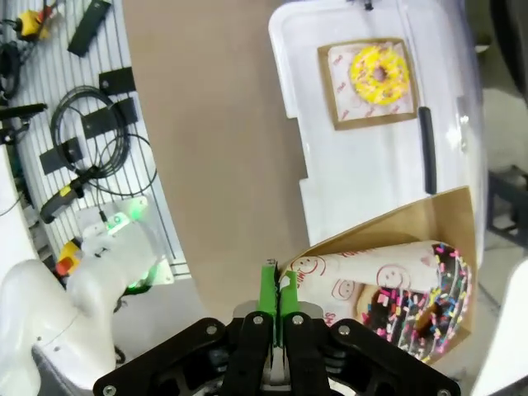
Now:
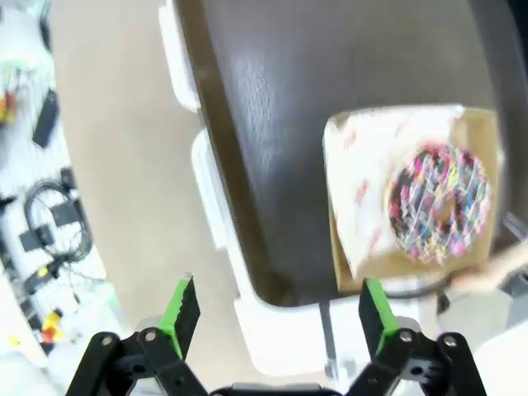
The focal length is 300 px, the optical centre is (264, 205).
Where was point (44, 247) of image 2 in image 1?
[69, 164]
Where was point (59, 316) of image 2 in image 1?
[78, 245]
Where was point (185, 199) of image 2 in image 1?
[256, 75]
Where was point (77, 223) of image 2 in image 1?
[111, 132]
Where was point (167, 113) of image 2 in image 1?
out of view
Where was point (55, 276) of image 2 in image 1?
[79, 195]
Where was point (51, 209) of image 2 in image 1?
[84, 118]
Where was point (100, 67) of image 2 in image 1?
out of view
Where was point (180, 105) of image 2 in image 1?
out of view
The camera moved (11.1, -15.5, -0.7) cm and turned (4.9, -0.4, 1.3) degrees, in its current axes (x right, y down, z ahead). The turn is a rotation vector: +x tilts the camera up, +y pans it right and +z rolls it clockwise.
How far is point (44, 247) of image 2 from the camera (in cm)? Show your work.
Same point in image 1: (69, 164)
Lens distortion: too large to triangulate
Depth ~ 65.6 cm
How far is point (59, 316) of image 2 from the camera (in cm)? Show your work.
Same point in image 1: (78, 245)
Lens distortion: too large to triangulate
Depth ~ 71.9 cm
